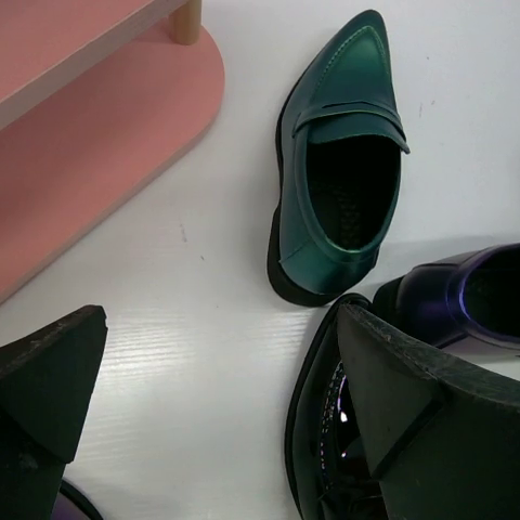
<question>For the dark green shoe, what's the left/right correction for the gripper, in mm? No need to be exact. Use a full sentence.</question>
<answer>The side-to-side move that centers the gripper on the dark green shoe is 85 millimetres to the right.</answer>
<question>How much farther forward along the approach axis is the dark green shoe than the fingertips, in mm? No need to be exact. Use a full sentence.</question>
<answer>Only counting the approach direction, the dark green shoe is forward of the fingertip plane by 196 millimetres.</answer>
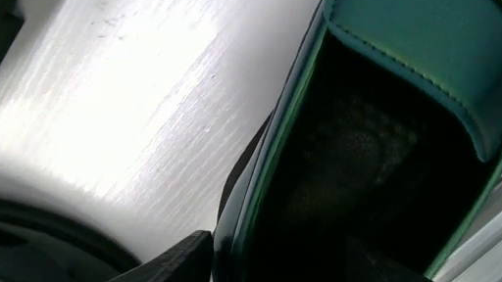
<question>For the dark green shoe located at (425, 70), what's the left/right correction for the gripper, in mm? No need to be exact. Use a full sentence.</question>
<answer>The side-to-side move that centers the gripper on the dark green shoe located at (425, 70) is 39 millimetres to the right.</answer>
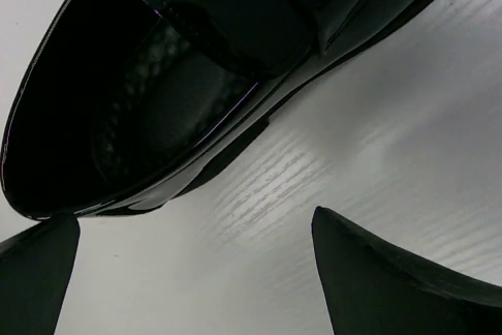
<question>For the dark shoe located at (258, 34), what's the left/right correction for the gripper, in mm? No need to be exact. Use a full sentence.</question>
<answer>The side-to-side move that centers the gripper on the dark shoe located at (258, 34) is 20 millimetres to the right.</answer>
